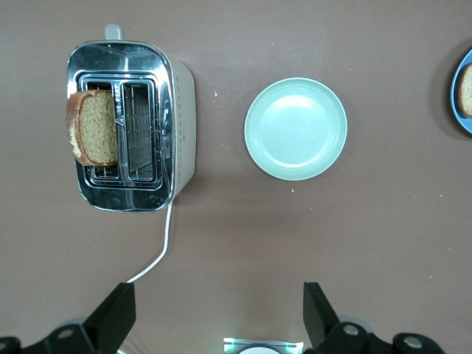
- Drag the toaster horizontally toward the nearest side edge of the frame. Which of its sides is at the back, left or right?
[A] left [B] right
- B
- Suppose a half-photo thumbnail must include the toaster. Which half, right or left, should it show?
[A] left [B] right
- A
